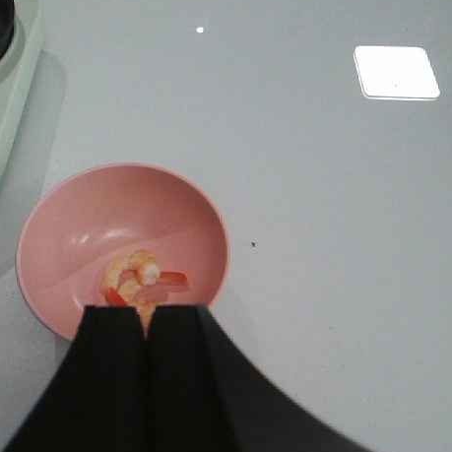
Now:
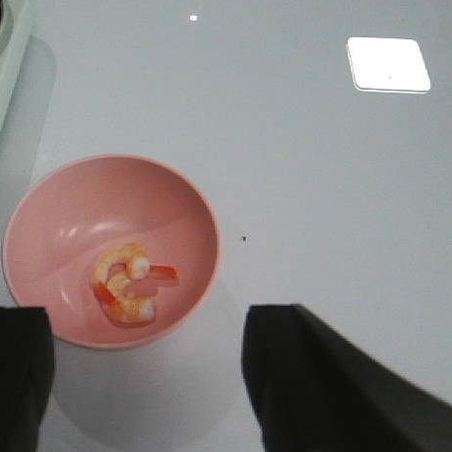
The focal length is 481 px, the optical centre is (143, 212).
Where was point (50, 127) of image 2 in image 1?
[61, 138]
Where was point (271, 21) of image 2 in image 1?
[277, 31]
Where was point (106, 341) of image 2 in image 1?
hidden
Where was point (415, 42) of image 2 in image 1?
[422, 50]
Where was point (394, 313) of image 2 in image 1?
[405, 318]
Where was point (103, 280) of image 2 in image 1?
[115, 286]
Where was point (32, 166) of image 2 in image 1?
[44, 176]
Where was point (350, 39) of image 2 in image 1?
[357, 48]
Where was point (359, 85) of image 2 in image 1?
[367, 93]
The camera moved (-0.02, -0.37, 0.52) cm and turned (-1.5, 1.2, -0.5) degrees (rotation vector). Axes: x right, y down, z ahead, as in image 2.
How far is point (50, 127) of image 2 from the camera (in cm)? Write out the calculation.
In image 1: (61, 138)
Lens distortion: small
With the camera's turn undone = (61, 138) rotated by (1.5, -1.2, 0.5) degrees = (51, 124)
Disparity in y = 124 - 127 = -3 px, too small to triangulate
Estimated depth ≈ 41.9 cm
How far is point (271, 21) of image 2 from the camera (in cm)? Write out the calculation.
In image 1: (277, 31)
Lens distortion: small
With the camera's turn undone = (277, 31) rotated by (1.5, -1.2, 0.5) degrees = (269, 19)
Disparity in x = 269 - 271 = -2 px, too small to triangulate
Estimated depth ≈ 48.9 cm
